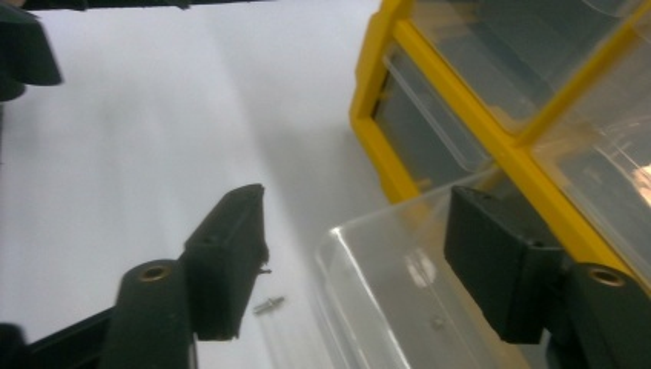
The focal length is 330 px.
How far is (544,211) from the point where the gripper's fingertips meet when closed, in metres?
0.12

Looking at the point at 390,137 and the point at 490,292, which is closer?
the point at 490,292

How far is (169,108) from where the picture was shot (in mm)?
310

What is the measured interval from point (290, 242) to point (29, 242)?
0.18 metres

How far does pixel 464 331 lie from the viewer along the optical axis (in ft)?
0.76

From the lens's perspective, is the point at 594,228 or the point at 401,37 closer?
the point at 594,228

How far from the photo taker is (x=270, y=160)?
0.29 meters

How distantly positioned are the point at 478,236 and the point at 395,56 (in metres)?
0.19

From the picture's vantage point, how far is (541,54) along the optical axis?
0.529 ft

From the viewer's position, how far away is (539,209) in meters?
0.17

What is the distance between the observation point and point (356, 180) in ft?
0.98

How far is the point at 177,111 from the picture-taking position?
1.013 feet

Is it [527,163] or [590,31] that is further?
[527,163]

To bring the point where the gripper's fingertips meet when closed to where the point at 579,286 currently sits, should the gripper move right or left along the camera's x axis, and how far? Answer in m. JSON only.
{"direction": "right", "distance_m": 0.039}

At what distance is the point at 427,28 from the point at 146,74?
0.27 meters

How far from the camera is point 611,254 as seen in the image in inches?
5.81

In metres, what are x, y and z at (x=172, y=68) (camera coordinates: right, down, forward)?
(-0.155, -0.118, 0.339)

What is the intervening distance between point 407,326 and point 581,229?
4.97 inches

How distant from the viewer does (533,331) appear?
0.242 ft

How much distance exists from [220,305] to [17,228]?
248 mm

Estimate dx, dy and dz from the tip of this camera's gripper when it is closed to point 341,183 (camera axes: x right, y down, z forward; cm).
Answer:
(0.6, -0.7, 18.1)

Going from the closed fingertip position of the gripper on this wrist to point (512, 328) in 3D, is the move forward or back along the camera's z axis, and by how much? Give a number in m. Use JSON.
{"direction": "back", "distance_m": 0.039}

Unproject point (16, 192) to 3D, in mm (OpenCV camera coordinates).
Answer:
(-226, 6, 243)

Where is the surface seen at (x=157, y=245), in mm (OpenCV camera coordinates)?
(-120, 43, 238)

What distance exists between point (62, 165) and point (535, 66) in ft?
1.08

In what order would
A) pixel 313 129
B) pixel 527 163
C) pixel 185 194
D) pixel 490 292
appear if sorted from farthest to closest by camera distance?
pixel 313 129 → pixel 185 194 → pixel 527 163 → pixel 490 292

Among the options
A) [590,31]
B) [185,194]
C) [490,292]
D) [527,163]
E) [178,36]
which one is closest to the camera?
[490,292]
